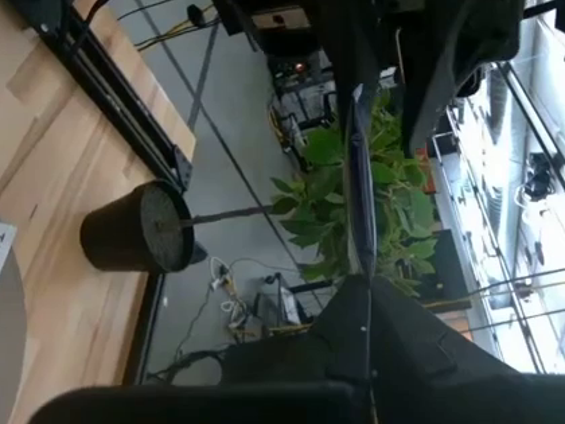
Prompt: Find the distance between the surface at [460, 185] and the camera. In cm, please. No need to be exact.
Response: It's roughly 465 centimeters from the lens.

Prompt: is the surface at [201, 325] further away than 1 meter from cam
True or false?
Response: True

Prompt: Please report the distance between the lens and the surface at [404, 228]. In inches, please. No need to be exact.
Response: It's about 18 inches away.

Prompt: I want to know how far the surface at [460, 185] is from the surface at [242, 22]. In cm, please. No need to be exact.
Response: Around 485 centimeters, point to point.

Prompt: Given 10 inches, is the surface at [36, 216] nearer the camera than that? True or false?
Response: False

